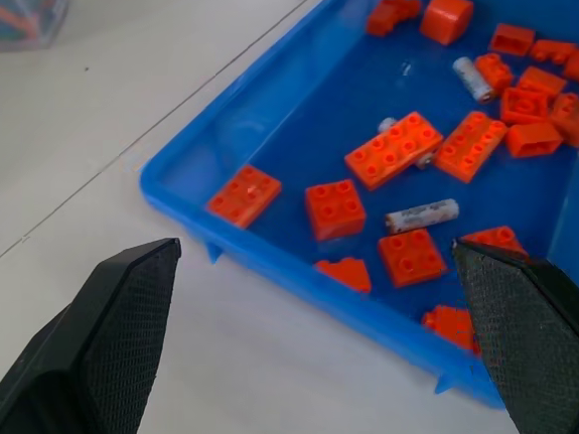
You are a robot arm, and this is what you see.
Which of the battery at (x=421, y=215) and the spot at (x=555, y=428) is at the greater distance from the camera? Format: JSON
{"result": "battery at (x=421, y=215)"}

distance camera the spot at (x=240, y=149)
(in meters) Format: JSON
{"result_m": 0.271}

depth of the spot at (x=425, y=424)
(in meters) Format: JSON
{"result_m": 0.198}

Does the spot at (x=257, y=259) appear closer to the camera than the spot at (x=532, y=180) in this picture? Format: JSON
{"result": true}

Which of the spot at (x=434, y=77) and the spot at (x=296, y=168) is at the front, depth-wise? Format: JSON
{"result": "spot at (x=296, y=168)"}

